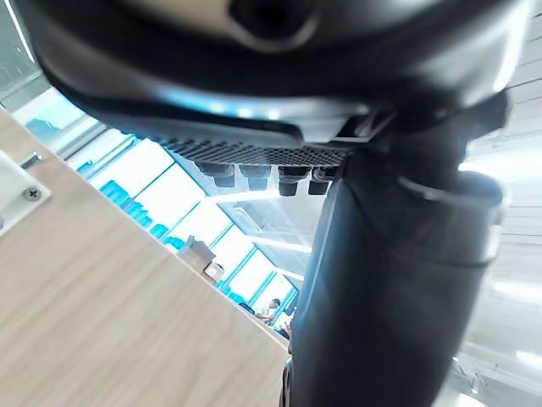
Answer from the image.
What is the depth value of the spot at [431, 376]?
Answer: 5.0cm.
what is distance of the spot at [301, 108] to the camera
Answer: 4.5cm.
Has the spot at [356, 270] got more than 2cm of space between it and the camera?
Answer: Yes.
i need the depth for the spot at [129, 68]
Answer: 3.9cm.
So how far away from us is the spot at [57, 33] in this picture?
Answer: 3.6cm.
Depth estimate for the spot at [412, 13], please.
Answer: 3.5cm.
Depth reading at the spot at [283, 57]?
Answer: 4.0cm.
